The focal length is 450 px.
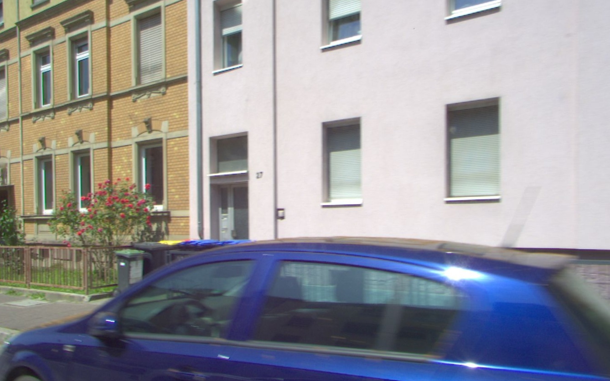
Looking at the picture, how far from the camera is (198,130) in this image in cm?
1100

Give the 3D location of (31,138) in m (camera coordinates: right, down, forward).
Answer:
(-9.23, -1.70, 14.75)

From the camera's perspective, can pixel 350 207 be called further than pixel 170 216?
No

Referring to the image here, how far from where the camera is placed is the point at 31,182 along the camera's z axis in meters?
14.7

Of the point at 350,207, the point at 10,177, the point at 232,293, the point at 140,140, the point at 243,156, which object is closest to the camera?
the point at 232,293

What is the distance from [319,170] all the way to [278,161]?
3.37 feet

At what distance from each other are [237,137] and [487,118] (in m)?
5.44

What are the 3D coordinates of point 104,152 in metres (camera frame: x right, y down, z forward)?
(-5.85, -1.06, 12.83)

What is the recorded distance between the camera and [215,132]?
1073 cm

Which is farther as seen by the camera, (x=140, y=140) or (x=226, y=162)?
(x=140, y=140)

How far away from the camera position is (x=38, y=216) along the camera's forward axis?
14.2m

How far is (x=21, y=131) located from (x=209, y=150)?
8.88m

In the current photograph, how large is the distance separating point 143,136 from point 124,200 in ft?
7.91

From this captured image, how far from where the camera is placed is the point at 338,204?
918 centimetres

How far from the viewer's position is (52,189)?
1494cm

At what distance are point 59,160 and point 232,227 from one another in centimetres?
704

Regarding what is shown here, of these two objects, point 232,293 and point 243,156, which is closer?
point 232,293

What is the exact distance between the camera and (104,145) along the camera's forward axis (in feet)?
42.0

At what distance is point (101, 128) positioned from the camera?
42.5ft

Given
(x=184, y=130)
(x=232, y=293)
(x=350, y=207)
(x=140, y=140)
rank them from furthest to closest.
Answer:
(x=140, y=140) > (x=184, y=130) > (x=350, y=207) > (x=232, y=293)

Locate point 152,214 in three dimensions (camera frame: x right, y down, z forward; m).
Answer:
(-4.08, 0.63, 11.73)

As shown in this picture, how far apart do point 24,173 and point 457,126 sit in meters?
14.0

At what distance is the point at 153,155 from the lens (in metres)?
14.2
